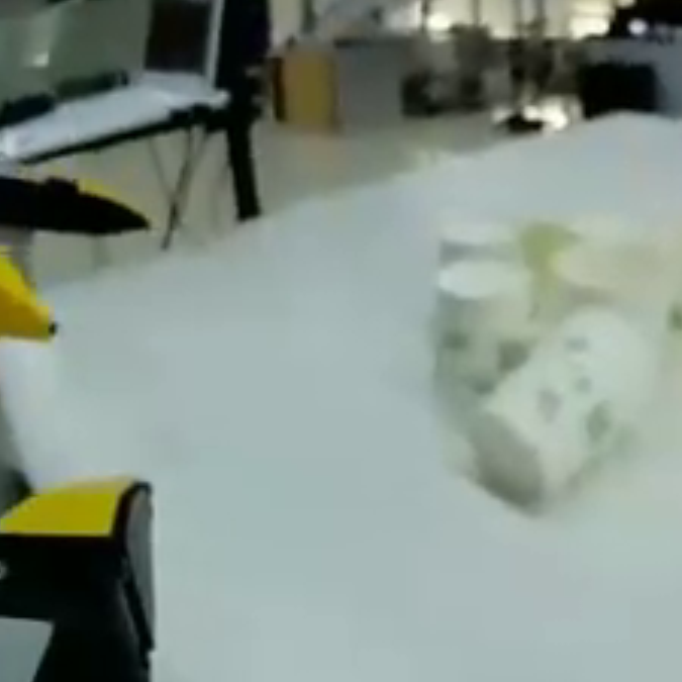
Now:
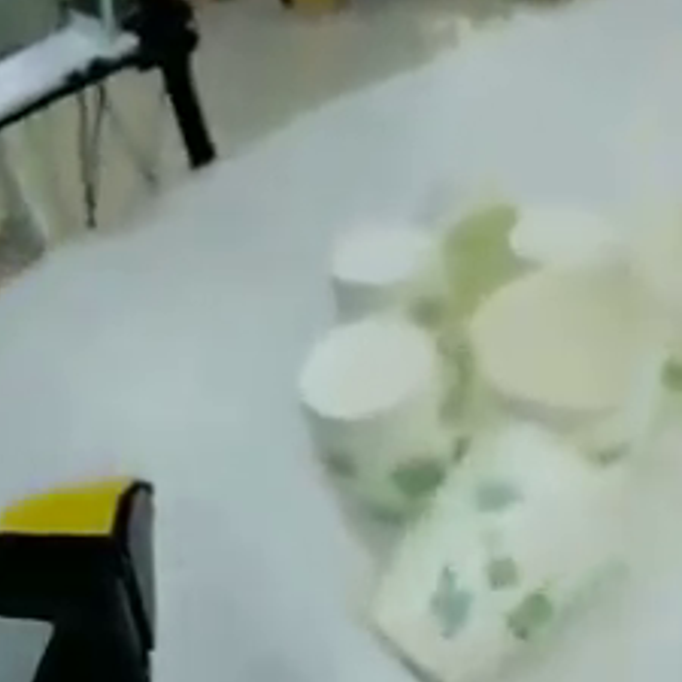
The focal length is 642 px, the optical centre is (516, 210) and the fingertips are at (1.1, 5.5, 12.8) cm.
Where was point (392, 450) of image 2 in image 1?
[496, 327]
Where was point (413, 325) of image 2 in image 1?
[505, 263]
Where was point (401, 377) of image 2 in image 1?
[505, 278]
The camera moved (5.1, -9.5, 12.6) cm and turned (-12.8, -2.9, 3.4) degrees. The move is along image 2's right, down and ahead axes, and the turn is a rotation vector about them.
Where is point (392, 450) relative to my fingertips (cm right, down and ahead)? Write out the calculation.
Same point in image 1: (496, 327)
Lens distortion: significant, but it mostly cancels in the depth
With the camera's turn undone = (496, 327) rotated by (12.8, 2.9, -3.4) degrees = (531, 182)
Shift in y = 182 − 450 = -268 px
Pixels from centre = 182 − 210 = -28 px
Depth = (focal length × move down − pixels from centre × move ahead) ÷ shift = (642 × (-9.5) − (-28) × 12.6) ÷ (-268) = (-6099 − (-352.8)) ÷ (-268) = -5746.2 ÷ (-268) = 21.4 cm
Right of the camera ≈ -4.4 cm
Down from the camera ≈ 8.6 cm
Offset = (right, down, depth) − fingertips = (-4.4, 8.6, 21.4) − (1.1, 5.5, 12.8) = (-5.5, 3.1, 8.6) cm
Between the fingers? no
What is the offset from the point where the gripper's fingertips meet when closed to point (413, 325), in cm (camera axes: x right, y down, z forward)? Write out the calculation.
Same point in image 1: (505, 263)
Lens distortion: small
With the camera's turn undone = (505, 263) rotated by (12.8, 2.9, -3.4) degrees = (537, 118)
Shift in y = 118 − 325 = -207 px
Pixels from centre = 118 − 210 = -92 px
Depth = (focal length × move down − pixels from centre × move ahead) ÷ shift = (642 × (-9.5) − (-92) × 12.6) ÷ (-207) = (-6099 − (-1159.2)) ÷ (-207) = -4939.8 ÷ (-207) = 23.9 cm
Right of the camera = (x − centre x) × depth ÷ focal length = (413 − 516) × 23.9 ÷ 642 = -3.8 cm
Down from the camera = (y − centre y) × depth ÷ focal length = (325 − 210) × 23.9 ÷ 642 = 4.3 cm
Offset = (right, down, depth) − fingertips = (-3.8, 4.3, 23.9) − (1.1, 5.5, 12.8) = (-4.9, -1.2, 11.1) cm
Between the fingers? no
